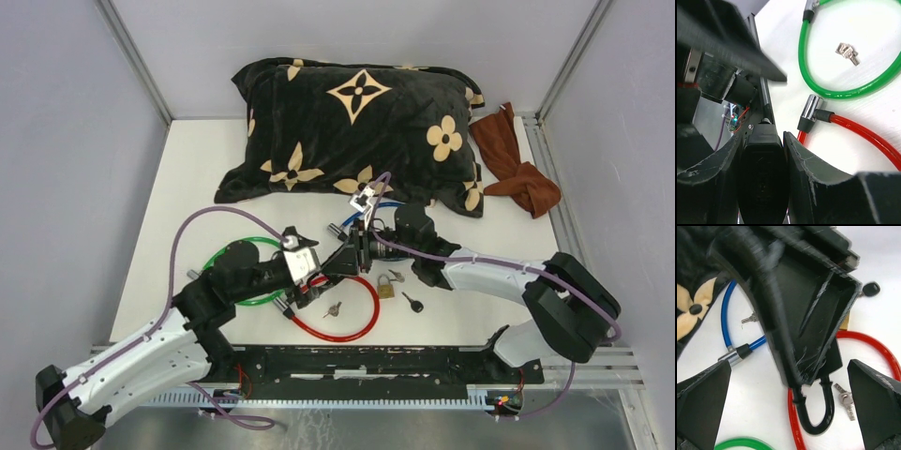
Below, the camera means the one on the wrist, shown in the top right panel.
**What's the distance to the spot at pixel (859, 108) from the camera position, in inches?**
11.5 inches

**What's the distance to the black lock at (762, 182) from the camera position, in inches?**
4.1 inches

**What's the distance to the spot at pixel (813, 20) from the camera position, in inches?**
16.4 inches

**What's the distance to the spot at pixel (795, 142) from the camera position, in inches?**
4.7 inches

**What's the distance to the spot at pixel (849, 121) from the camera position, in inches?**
11.0 inches

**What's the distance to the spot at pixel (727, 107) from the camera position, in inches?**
20.2 inches

